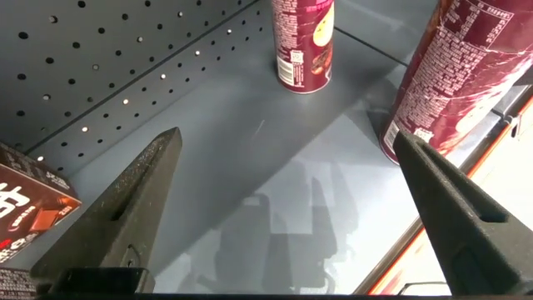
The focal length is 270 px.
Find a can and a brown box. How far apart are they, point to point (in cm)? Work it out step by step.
Can: pixel (304, 17), depth ≈ 24.2 cm
Brown box: pixel (39, 201), depth ≈ 24.8 cm
Offset across the image ≈ 29.2 cm
Depth offset = 24.8 - 24.2 = 0.6 cm
Distance = √(offset across the image² + depth offset²) = √(29.2² + 0.6²) = 29.2 cm
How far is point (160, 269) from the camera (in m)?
0.24
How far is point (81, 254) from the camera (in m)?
0.07
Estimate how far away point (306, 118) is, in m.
0.31
